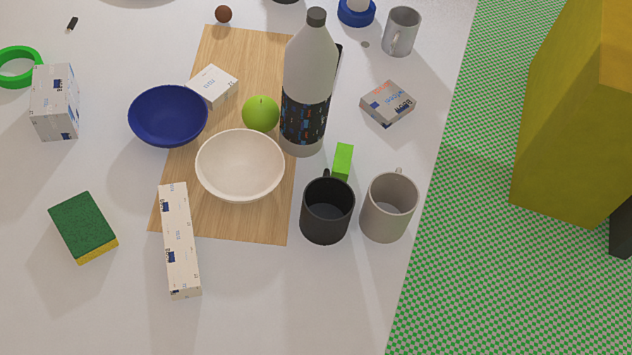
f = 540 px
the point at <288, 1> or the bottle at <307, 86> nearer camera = The bottle at <307, 86>.
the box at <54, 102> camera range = 96.6 centimetres.
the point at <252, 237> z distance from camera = 93.8 centimetres.
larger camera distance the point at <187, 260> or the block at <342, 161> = The block at <342, 161>.
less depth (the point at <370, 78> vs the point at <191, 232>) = The point at <191, 232>.
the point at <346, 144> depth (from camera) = 102.4 centimetres.
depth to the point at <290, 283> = 89.9 centimetres.
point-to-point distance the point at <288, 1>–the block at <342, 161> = 49.8 centimetres.
